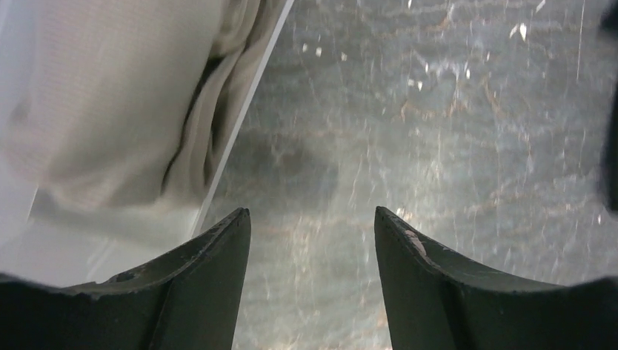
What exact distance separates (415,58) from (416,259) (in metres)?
0.13

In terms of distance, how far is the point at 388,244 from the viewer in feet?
0.39

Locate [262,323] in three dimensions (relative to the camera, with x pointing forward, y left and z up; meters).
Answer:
(0.194, 0.028, -0.090)

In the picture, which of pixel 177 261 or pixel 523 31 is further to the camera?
pixel 523 31

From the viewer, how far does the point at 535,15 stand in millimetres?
183

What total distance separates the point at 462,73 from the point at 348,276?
138 mm

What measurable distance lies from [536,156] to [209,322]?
0.724 ft

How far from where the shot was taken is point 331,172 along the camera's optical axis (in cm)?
18.0

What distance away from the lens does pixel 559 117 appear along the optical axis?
0.671 ft

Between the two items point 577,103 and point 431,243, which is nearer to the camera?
point 431,243

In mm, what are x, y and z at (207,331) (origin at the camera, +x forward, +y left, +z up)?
(89, 28, -43)

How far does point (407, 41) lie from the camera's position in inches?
6.73

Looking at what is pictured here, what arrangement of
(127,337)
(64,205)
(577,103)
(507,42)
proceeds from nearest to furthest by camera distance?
(127,337), (64,205), (507,42), (577,103)

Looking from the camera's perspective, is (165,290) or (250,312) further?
(250,312)

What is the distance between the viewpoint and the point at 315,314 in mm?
200

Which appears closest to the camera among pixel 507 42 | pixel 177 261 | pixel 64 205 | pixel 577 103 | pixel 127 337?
pixel 127 337

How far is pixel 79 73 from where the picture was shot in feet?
0.30

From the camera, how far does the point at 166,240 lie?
17.0 cm

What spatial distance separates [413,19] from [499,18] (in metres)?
0.05

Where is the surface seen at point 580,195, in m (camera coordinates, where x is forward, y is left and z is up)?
(0.225, -0.196, -0.015)

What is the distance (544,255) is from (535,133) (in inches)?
3.74

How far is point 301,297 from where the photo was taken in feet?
0.64

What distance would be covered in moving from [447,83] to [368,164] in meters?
0.07
